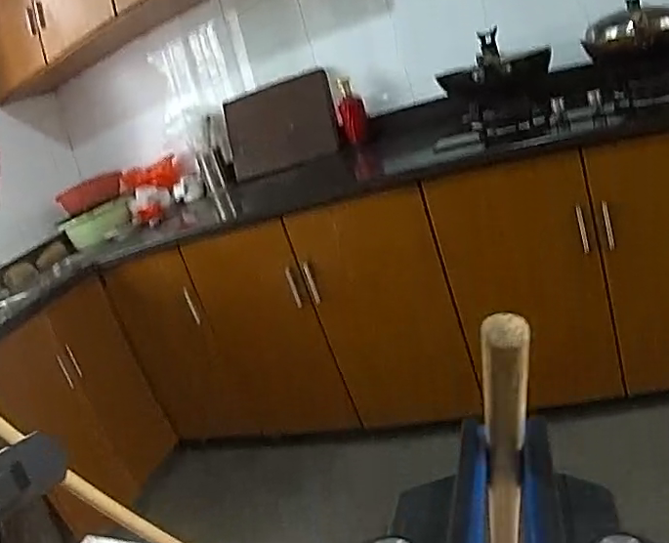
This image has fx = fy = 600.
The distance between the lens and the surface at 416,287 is 1.45 metres.
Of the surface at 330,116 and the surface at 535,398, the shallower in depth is the surface at 535,398.
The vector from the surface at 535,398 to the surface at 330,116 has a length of 1.08 metres.
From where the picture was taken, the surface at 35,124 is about 2.31 metres away.
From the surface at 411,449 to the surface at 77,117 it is 1.96 metres.
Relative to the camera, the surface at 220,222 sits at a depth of 1.63 metres.
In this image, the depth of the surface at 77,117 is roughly 2.42 metres.
